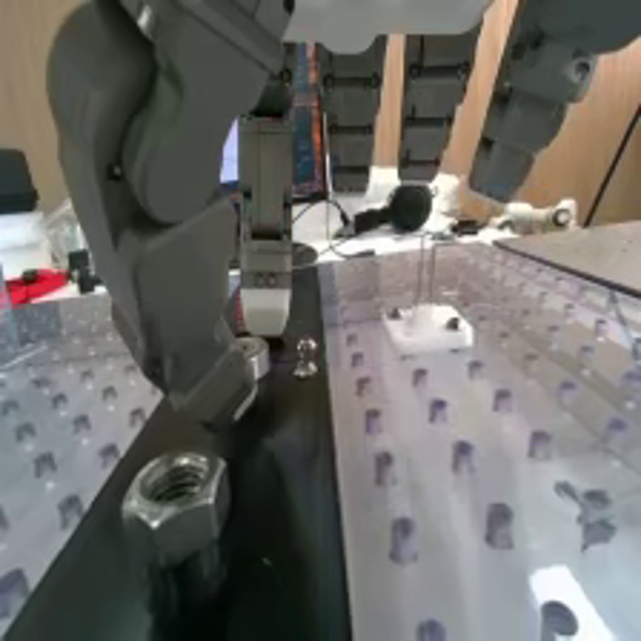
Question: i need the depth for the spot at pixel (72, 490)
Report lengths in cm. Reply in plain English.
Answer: Depth: 12.7 cm.

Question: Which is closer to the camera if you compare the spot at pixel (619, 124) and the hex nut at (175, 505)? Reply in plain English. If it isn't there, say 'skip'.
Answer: The hex nut at (175, 505) is closer.

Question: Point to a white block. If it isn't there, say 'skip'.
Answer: (427, 333)

